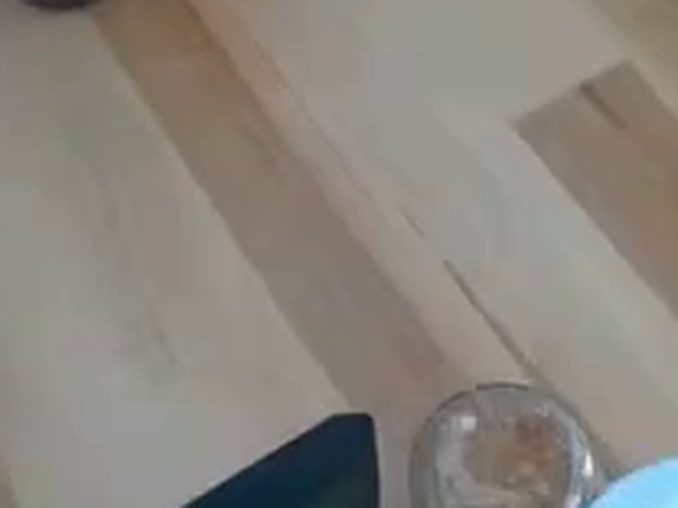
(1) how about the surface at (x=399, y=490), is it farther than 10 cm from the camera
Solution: Yes.
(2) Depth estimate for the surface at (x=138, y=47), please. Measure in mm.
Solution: 355 mm.
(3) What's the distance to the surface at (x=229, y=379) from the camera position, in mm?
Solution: 295 mm.
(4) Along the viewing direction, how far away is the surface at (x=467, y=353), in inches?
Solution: 11.3 in.
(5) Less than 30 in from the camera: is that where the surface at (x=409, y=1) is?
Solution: Yes.
